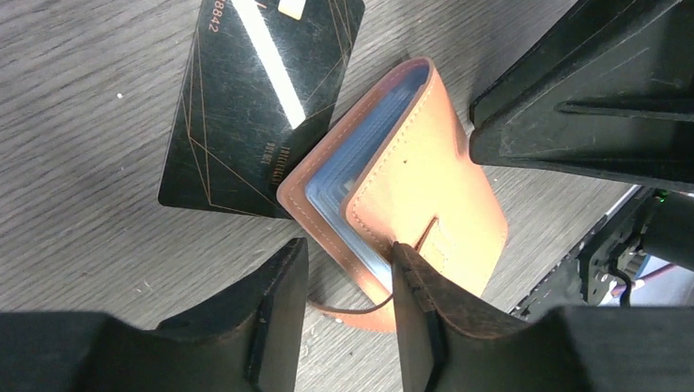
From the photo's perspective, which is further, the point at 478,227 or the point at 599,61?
the point at 478,227

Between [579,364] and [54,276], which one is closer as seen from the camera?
[579,364]

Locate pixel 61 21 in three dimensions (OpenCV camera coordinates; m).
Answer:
(-0.071, -0.044, 0.102)

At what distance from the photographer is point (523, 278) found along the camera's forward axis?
0.294 meters

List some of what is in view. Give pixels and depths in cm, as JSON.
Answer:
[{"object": "credit card", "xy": [256, 95], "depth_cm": 13.6}]

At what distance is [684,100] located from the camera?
12.9 cm

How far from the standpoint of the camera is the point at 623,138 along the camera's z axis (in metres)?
0.141

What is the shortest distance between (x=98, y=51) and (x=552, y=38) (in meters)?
0.168

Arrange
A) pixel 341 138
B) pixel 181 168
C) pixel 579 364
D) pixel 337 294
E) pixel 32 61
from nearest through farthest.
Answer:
pixel 579 364, pixel 32 61, pixel 181 168, pixel 341 138, pixel 337 294

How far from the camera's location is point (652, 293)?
51.0 cm

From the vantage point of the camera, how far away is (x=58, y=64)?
10.4 centimetres

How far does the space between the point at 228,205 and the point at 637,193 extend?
37.9 centimetres

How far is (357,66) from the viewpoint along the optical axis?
154mm

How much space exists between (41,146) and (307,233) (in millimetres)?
93

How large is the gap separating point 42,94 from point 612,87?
0.560 ft

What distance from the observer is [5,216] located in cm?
10.9

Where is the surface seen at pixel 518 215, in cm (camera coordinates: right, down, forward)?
(11.1, 1.2, 26.0)

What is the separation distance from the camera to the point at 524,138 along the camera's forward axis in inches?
5.93
